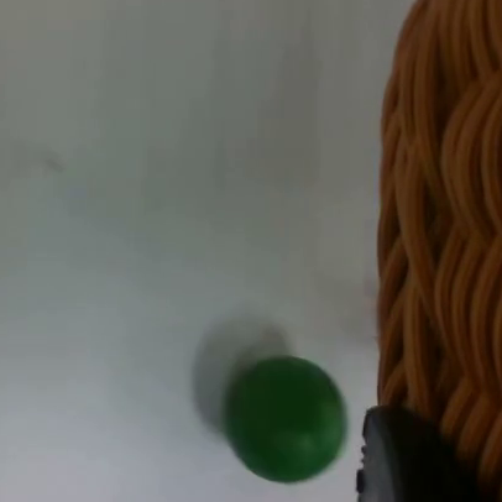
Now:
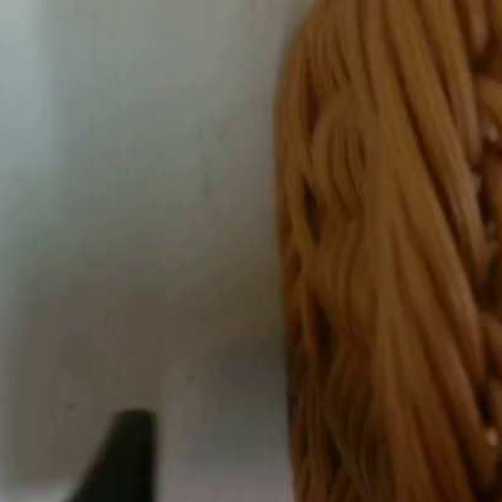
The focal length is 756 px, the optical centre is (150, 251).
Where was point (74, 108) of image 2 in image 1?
out of view
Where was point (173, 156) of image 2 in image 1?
out of view
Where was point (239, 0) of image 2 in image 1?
out of view
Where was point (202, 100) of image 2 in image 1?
out of view
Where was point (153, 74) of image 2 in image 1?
out of view
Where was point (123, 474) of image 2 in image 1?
on the gripper
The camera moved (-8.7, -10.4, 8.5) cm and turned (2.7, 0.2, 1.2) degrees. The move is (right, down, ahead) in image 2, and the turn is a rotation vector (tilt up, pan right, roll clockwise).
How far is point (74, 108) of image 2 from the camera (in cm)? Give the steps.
Same point in image 1: out of view, so can't triangulate
Estimated depth ≈ 12.4 cm
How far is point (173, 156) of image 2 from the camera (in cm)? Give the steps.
Same point in image 1: out of view, so can't triangulate
Estimated depth ≈ 13.0 cm
